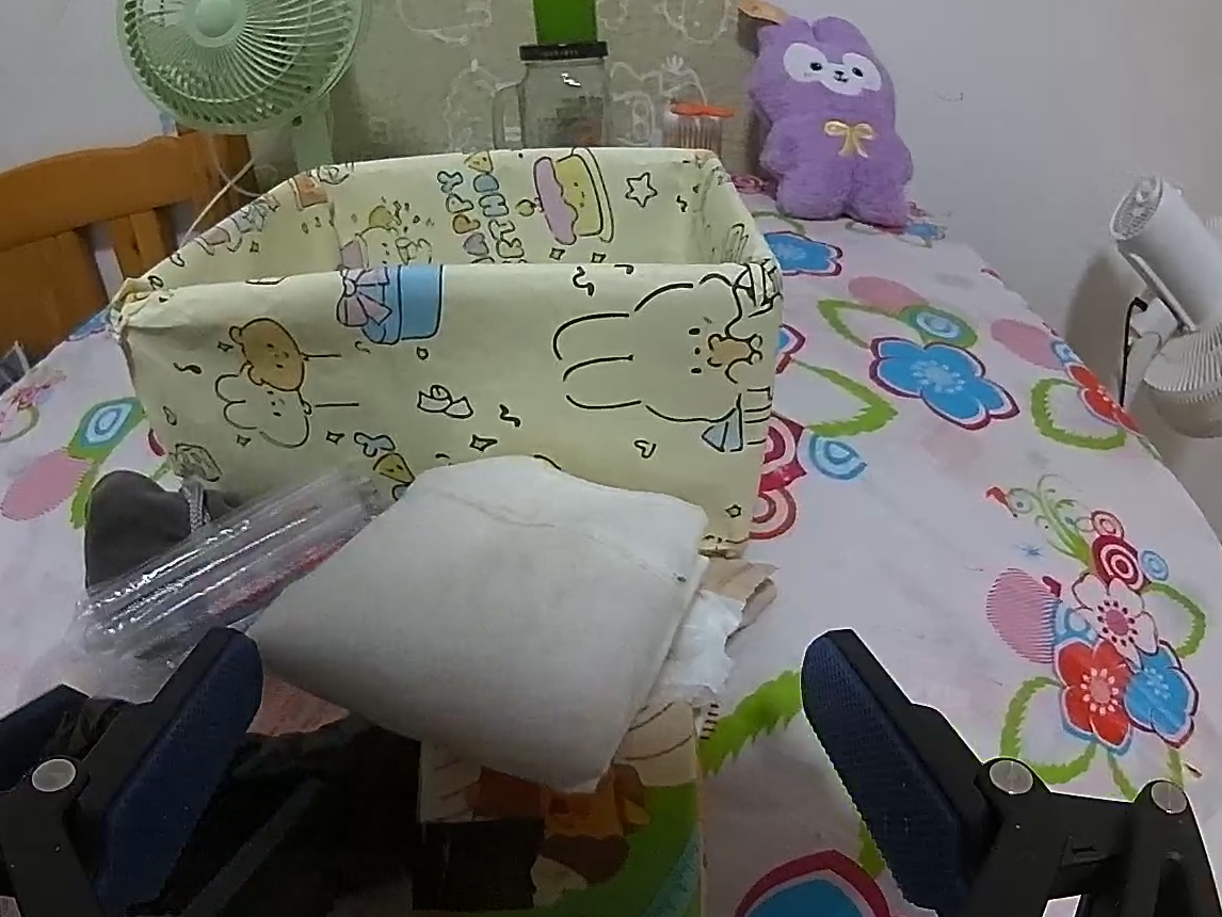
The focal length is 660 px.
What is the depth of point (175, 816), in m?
0.071
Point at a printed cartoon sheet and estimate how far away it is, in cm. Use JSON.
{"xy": [964, 504], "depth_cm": 20.6}
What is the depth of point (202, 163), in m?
0.621
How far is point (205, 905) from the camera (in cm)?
7.4
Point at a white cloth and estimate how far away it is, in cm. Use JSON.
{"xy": [502, 614], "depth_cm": 11.4}
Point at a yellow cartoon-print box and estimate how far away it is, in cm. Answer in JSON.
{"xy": [579, 311], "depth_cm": 15.4}
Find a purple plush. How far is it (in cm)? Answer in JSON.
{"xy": [834, 153], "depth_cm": 44.6}
